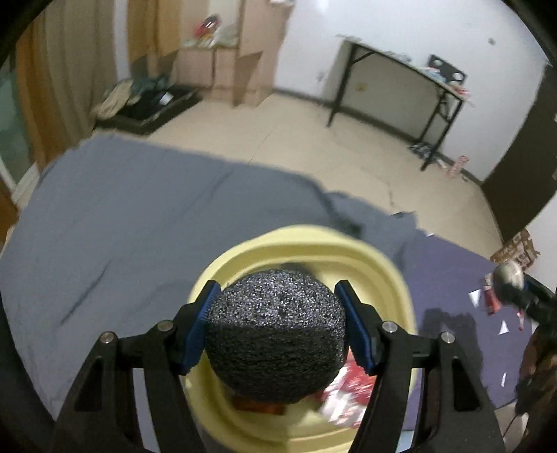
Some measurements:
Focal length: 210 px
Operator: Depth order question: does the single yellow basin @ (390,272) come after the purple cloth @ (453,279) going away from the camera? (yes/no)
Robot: No
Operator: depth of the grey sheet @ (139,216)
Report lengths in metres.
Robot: 0.265 metres
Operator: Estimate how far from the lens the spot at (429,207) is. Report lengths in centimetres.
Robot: 115.4 centimetres
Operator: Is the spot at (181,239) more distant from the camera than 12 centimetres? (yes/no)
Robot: Yes
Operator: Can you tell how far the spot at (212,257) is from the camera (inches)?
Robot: 10.2 inches
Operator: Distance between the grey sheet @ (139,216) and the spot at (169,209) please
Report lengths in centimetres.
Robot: 4.8 centimetres
